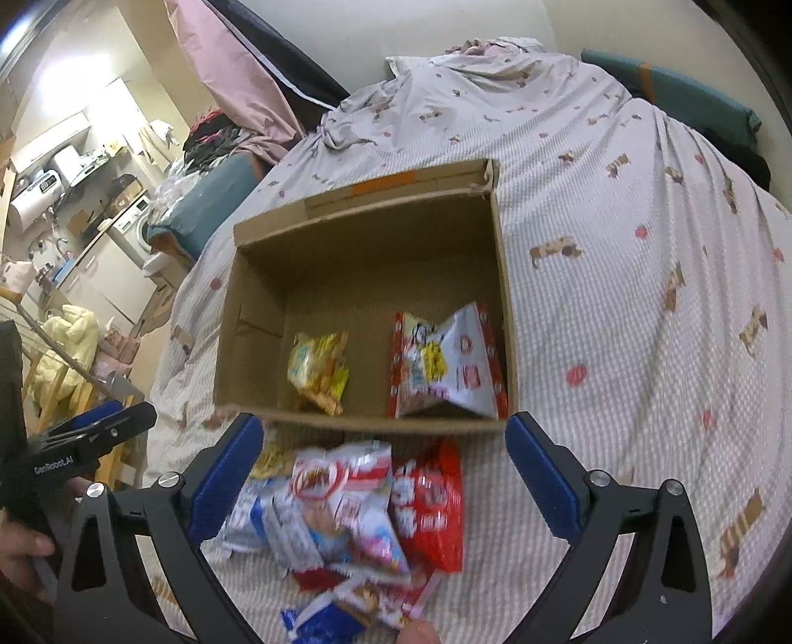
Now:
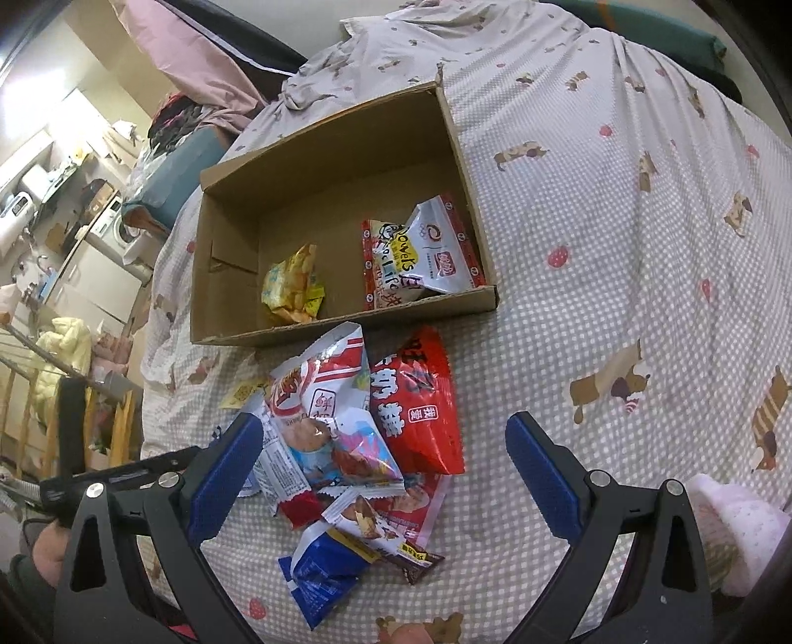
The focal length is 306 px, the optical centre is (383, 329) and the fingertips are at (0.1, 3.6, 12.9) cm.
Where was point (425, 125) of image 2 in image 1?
[472, 222]
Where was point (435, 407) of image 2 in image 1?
[445, 518]
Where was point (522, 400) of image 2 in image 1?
[521, 510]
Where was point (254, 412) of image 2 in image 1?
[277, 493]
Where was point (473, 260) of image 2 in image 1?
[499, 378]
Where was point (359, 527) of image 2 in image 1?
[365, 603]
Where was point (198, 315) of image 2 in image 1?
[222, 379]
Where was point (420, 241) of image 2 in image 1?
[452, 354]
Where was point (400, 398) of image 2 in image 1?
[415, 506]
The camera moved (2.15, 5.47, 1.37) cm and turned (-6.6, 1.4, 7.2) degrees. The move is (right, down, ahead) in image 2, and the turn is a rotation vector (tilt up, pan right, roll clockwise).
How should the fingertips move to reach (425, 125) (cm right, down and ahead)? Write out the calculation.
Match in image 1: (472, 222)
Lens distortion: too large to triangulate
Estimated depth ≈ 23.6 cm
Right of the camera ≈ 3.9 cm
Down from the camera ≈ -18.9 cm
From the fingertips = (right, down, depth) - fingertips = (3.9, -18.9, 23.6) - (0.1, 3.6, 12.9) = (3.8, -22.5, 10.7) cm
Between the fingers? no
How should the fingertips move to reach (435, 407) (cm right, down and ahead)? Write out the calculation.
Match in image 1: (445, 518)
Lens distortion: too large to triangulate
Estimated depth ≈ 17.9 cm
Right of the camera ≈ 3.1 cm
Down from the camera ≈ 4.8 cm
From the fingertips = (right, down, depth) - fingertips = (3.1, 4.8, 17.9) - (0.1, 3.6, 12.9) = (3.0, 1.2, 5.0) cm
Between the fingers? no
